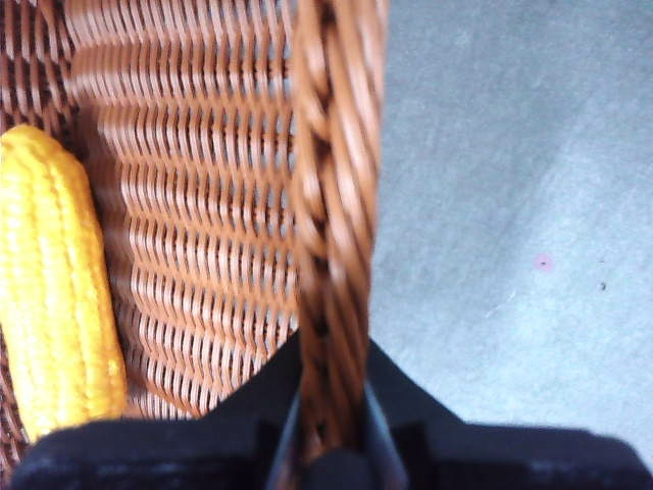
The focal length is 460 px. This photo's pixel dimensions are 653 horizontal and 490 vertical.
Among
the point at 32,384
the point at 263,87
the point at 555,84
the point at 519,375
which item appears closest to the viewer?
the point at 263,87

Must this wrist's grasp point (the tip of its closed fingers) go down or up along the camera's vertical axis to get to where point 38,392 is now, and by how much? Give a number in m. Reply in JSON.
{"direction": "down", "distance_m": 0.036}

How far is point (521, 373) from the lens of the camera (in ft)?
0.98

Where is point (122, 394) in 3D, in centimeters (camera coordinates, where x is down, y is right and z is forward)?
(6.8, -9.6, 20.9)

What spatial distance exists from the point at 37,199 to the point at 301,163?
0.15 m

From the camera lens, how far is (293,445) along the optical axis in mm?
79

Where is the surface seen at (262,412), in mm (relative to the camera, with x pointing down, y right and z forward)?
(30, -13, 81)

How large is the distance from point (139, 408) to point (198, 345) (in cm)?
5.1

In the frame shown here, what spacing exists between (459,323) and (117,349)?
0.20 meters

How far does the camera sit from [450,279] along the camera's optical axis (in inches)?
11.57

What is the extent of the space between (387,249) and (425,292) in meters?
0.04

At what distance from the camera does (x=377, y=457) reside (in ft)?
0.25

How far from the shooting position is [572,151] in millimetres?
273

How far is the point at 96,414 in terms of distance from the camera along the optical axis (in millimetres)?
198

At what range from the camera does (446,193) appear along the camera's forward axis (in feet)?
0.94

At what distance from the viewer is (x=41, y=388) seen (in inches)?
7.55

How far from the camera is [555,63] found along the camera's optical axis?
26.7 centimetres

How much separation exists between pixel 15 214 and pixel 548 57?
280 millimetres

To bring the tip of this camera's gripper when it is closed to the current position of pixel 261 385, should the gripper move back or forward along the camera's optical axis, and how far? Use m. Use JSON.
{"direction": "back", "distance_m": 0.043}

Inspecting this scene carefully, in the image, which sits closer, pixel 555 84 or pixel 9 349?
pixel 9 349

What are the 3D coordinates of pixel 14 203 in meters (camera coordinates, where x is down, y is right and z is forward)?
(-0.016, -0.127, 0.183)

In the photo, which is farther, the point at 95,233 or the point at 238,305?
the point at 95,233

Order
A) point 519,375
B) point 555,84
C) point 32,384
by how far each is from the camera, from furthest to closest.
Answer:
point 519,375 → point 555,84 → point 32,384

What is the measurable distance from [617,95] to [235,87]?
0.23m

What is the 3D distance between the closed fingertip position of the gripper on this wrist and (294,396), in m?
0.05

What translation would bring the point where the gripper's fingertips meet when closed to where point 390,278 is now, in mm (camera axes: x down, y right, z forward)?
(-3, 36, 165)

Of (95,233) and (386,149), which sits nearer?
(95,233)
